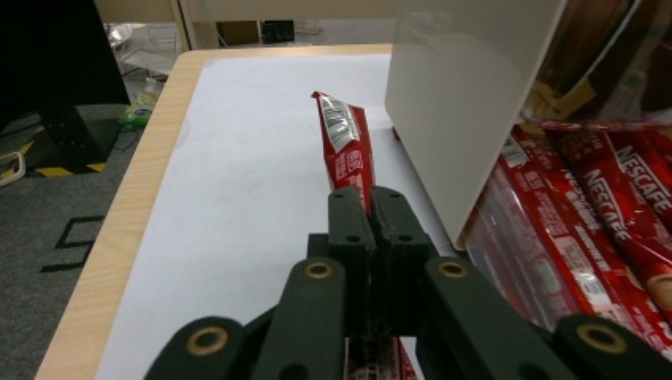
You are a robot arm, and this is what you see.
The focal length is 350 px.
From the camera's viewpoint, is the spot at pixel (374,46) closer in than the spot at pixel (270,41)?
yes
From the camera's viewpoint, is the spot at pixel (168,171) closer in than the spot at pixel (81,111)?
yes
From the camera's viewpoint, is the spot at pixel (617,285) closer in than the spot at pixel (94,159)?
yes
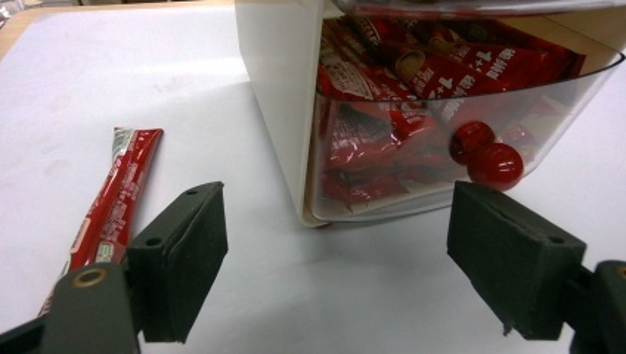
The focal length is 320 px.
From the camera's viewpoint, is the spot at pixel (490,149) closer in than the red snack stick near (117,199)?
yes
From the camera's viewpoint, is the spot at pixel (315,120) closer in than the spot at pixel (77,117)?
yes
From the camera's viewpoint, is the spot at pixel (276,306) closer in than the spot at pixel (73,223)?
yes
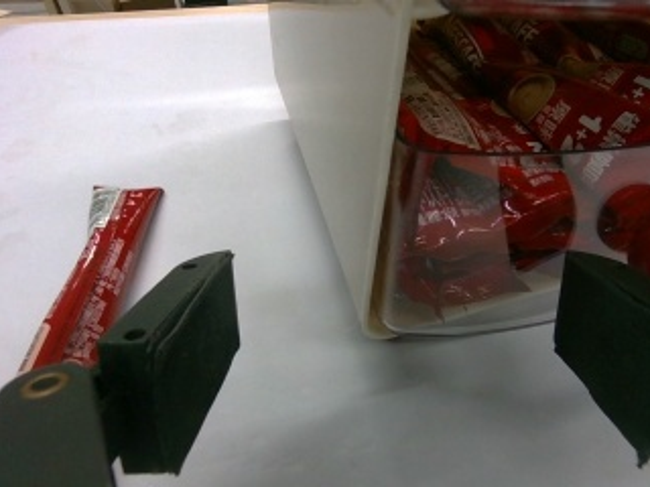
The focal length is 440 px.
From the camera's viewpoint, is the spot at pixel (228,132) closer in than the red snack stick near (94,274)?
no
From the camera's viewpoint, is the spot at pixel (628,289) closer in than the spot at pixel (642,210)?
yes
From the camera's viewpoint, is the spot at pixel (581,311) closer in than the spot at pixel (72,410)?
no
